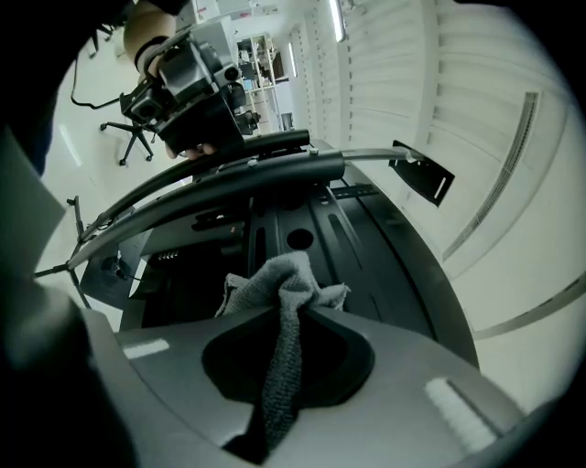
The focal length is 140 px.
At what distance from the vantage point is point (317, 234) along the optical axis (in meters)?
0.16

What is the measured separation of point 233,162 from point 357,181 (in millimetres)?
386

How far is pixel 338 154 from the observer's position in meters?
0.18

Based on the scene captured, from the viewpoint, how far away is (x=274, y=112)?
158.03 inches

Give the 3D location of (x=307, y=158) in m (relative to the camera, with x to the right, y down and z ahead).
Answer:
(0.019, -0.107, 0.181)

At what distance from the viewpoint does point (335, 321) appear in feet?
0.23

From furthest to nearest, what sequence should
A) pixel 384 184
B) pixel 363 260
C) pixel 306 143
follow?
pixel 384 184
pixel 306 143
pixel 363 260

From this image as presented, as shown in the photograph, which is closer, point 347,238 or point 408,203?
point 347,238

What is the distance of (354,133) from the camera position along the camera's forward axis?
7.055 ft

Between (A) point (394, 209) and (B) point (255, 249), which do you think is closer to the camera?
(B) point (255, 249)

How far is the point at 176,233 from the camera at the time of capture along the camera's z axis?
0.27 metres

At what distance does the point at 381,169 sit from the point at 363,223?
215.2 centimetres

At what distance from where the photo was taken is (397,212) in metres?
0.30

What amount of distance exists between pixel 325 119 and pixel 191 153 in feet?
14.39

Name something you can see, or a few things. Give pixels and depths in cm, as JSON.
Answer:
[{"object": "cloth", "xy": [284, 303], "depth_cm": 9.4}, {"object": "TV stand", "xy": [275, 173], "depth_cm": 18.1}]

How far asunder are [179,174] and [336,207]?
0.44 metres

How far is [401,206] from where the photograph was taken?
61.63 inches

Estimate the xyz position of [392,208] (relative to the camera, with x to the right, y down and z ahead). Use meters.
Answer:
(0.254, -0.065, 0.310)
